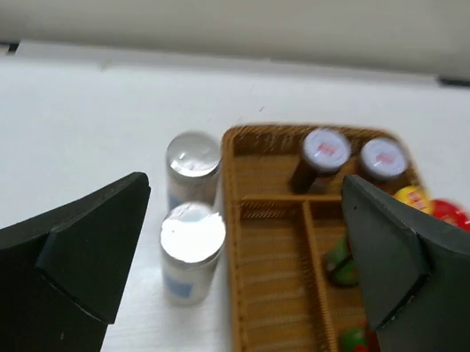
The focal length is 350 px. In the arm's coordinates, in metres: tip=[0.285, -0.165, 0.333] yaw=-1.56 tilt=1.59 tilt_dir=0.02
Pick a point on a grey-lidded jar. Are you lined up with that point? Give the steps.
Grey-lidded jar: at (192, 152)
Spot straight below the gripper: (187, 338)
Error right in the picture ≈ -0.025 m
Error up in the picture ≈ 0.144 m
Picture right, in the arm's axes = (cos(yaw), sin(yaw)) = (cos(-1.56), sin(-1.56)) = (0.011, -1.000)
Picture up, in the arm's axes = (-sin(yaw), cos(yaw)) = (1.000, 0.011)
Move = error right × picture right + error up × picture up = -0.025 × (0.011, -1.000) + 0.144 × (1.000, 0.011) = (0.144, 0.027) m
Goal = tip + move = (0.285, -0.165) + (0.144, 0.027) = (0.429, -0.138) m
Distance to move = √(0.144² + 0.027²) = 0.147 m
Lined up (within 0.02 m)? 0.147 ≥ 0.02, so no
